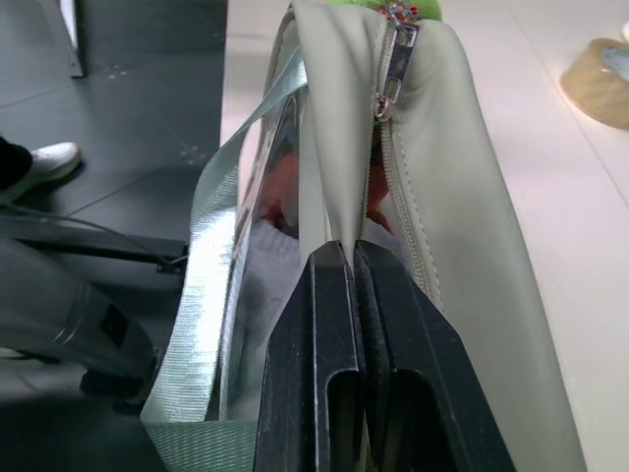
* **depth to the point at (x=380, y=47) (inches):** 5
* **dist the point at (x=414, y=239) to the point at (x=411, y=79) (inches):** 2
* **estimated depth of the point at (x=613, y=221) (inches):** 15
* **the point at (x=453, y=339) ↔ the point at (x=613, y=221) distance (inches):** 16
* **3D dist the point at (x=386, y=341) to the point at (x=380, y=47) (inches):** 4
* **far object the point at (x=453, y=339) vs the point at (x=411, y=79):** point at (x=411, y=79)
